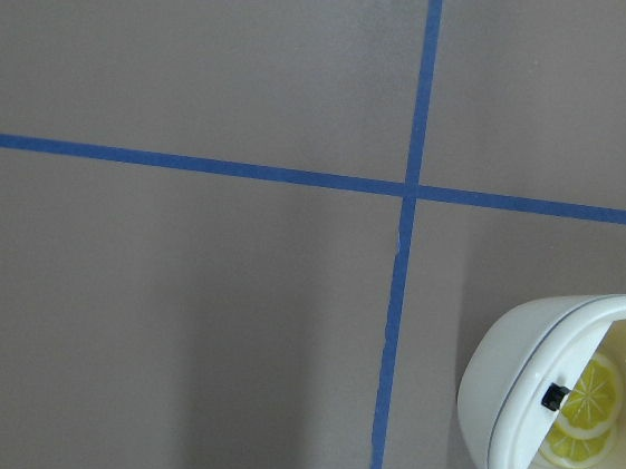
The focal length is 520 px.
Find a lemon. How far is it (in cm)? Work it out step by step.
Location: (591, 407)
Edge pixels: (573, 437), (616, 368)
Size in the image = sqrt((616 - 573)^2 + (437 - 368)^2) = 81 px
Real size: about 5.6 cm
Distance = focal length * real size / size in the image = 520 * 5.6 / 81 = 36.0 cm
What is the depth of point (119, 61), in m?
0.378
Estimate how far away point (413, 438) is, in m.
0.366
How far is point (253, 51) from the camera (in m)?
0.377
